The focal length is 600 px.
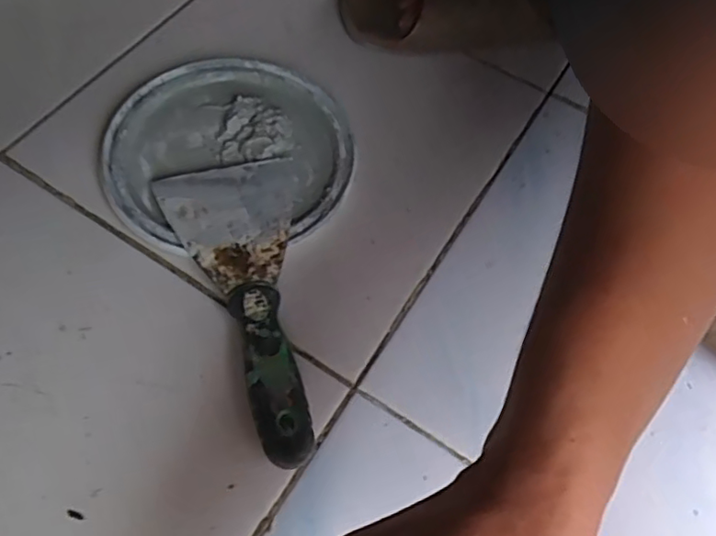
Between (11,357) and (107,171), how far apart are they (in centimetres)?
13.8

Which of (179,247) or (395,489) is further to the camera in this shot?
(179,247)

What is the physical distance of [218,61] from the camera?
0.459 meters

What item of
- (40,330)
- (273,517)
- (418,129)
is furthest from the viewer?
(418,129)

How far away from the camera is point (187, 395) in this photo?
0.344 m

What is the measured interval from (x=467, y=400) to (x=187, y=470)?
167 mm

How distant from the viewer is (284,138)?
43.4cm

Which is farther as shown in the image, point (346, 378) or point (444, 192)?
point (444, 192)

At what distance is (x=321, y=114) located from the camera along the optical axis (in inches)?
17.74

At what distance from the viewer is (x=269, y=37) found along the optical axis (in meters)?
0.517

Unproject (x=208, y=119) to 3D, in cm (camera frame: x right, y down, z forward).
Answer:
(-11.1, -11.0, 44.1)

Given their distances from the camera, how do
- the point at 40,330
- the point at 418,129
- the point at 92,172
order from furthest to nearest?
the point at 418,129
the point at 92,172
the point at 40,330

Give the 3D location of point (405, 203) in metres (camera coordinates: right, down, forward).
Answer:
(0.034, -0.046, 0.429)

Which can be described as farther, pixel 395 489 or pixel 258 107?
pixel 258 107

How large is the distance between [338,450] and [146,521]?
0.359 ft

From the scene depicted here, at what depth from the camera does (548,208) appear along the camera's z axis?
17.26 inches

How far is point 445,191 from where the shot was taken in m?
0.441

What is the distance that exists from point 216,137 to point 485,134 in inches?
8.34

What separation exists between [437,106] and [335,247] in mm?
170

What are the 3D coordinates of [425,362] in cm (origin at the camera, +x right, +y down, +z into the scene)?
(4.1, 5.9, 37.2)

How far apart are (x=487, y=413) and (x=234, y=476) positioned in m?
0.150

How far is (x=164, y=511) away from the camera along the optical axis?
1.031 feet

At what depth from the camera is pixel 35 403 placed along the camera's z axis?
333 mm
